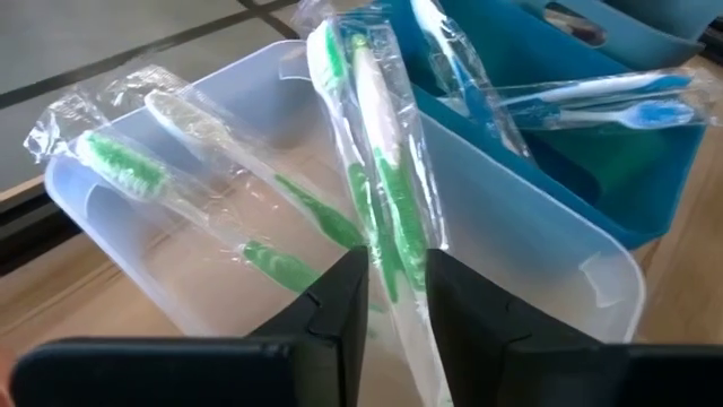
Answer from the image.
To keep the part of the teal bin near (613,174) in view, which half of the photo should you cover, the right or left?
left

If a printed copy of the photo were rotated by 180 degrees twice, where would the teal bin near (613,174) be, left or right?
right

